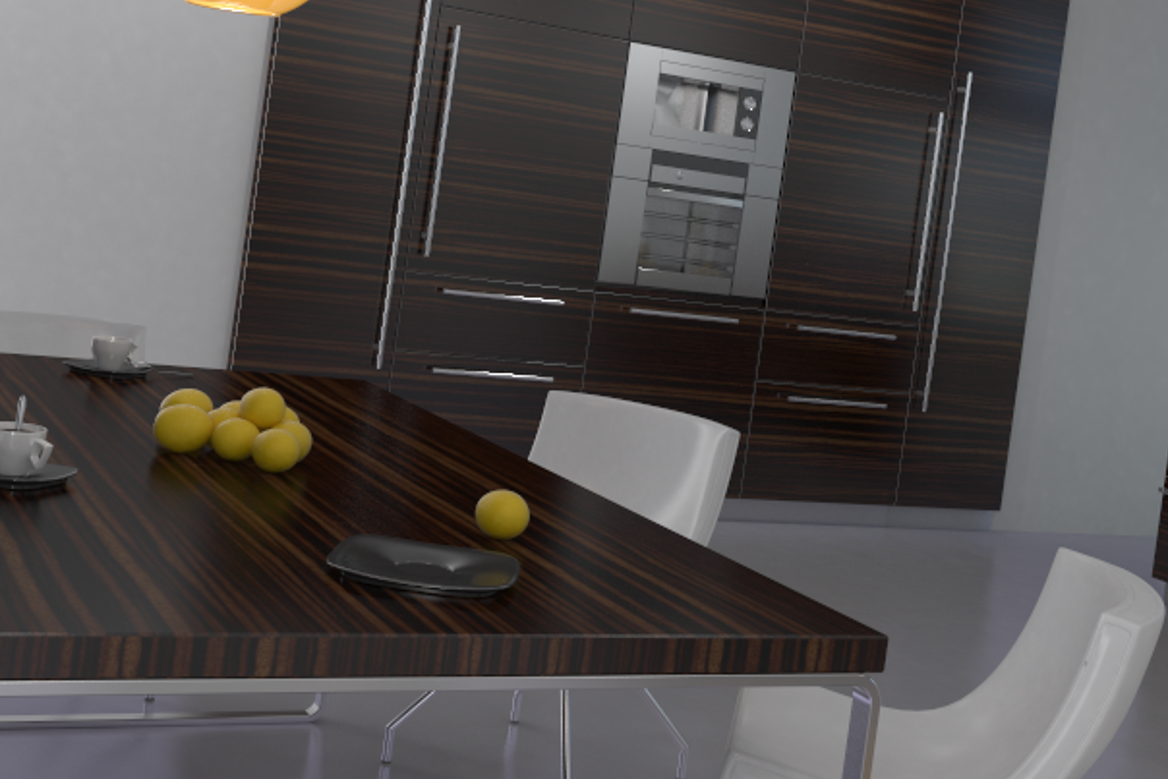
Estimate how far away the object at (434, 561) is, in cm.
212.8
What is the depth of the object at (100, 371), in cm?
349.0
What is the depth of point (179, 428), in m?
2.68
